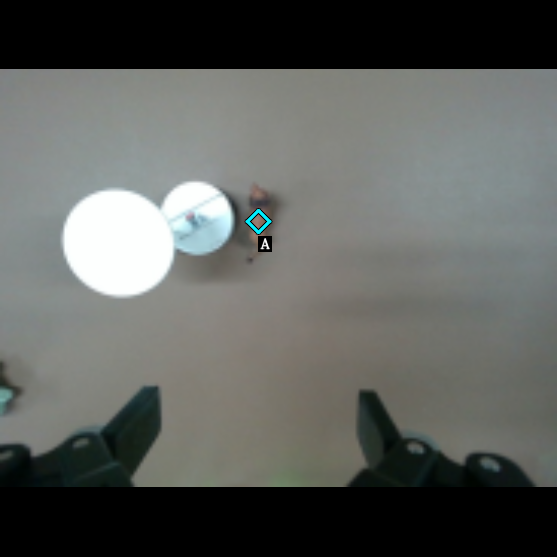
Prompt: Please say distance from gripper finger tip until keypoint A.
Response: 40.0 centimetres away.

